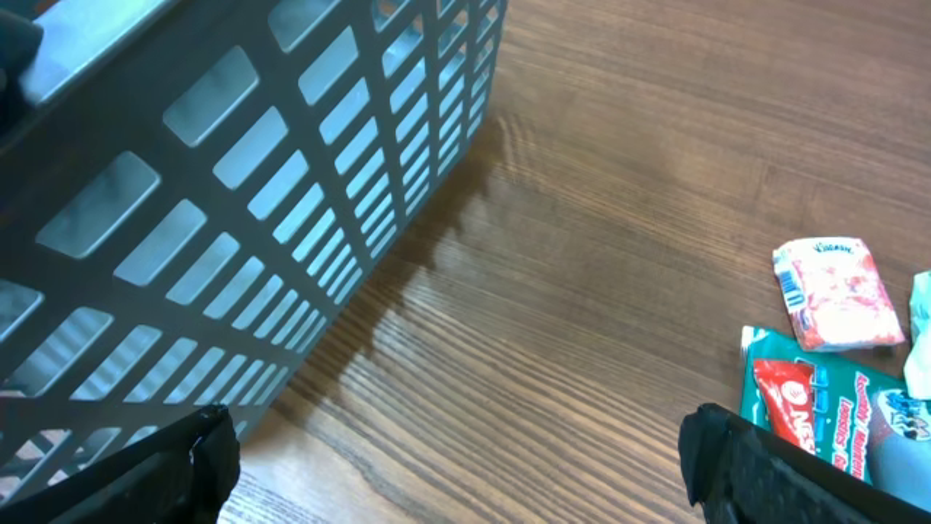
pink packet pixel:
(834, 291)
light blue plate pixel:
not in frame
